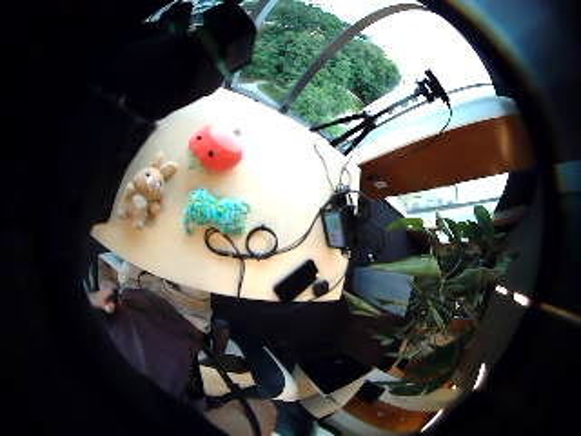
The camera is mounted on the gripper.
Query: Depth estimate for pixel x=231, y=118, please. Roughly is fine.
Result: Pixel x=231, y=118 sits about 0.34 m away.
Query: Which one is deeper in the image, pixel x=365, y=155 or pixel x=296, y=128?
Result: Farther: pixel x=365, y=155
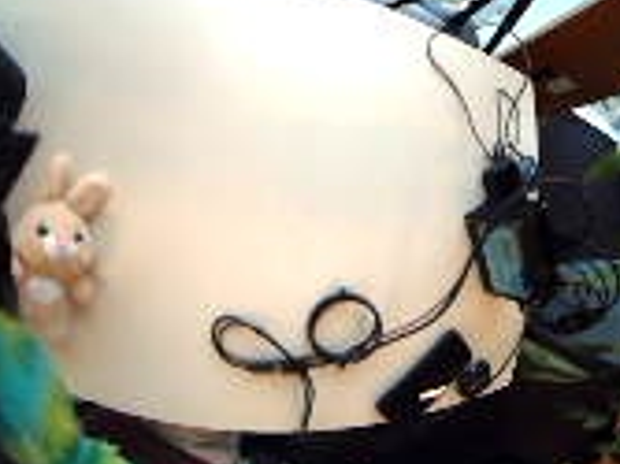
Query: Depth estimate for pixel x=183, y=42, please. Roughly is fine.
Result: Pixel x=183, y=42 sits about 0.25 m away.
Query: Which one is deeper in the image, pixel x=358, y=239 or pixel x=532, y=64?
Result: Farther: pixel x=532, y=64
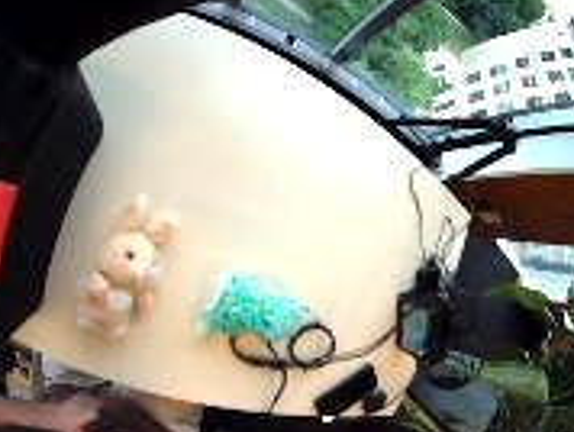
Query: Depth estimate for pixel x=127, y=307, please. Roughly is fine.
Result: Pixel x=127, y=307 sits about 0.25 m away.
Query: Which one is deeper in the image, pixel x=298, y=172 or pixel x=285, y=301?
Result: Farther: pixel x=298, y=172
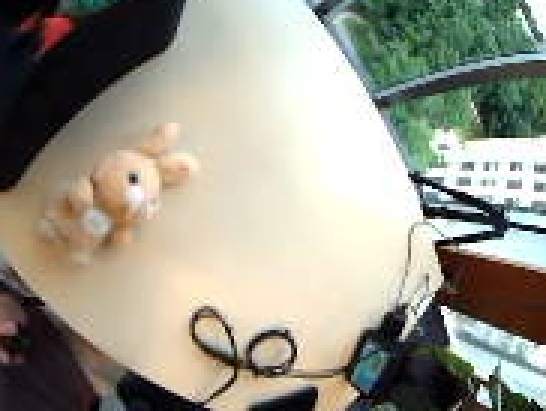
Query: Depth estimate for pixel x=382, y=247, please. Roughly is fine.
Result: Pixel x=382, y=247 sits about 0.35 m away.
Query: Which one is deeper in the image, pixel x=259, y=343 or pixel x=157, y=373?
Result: Farther: pixel x=259, y=343
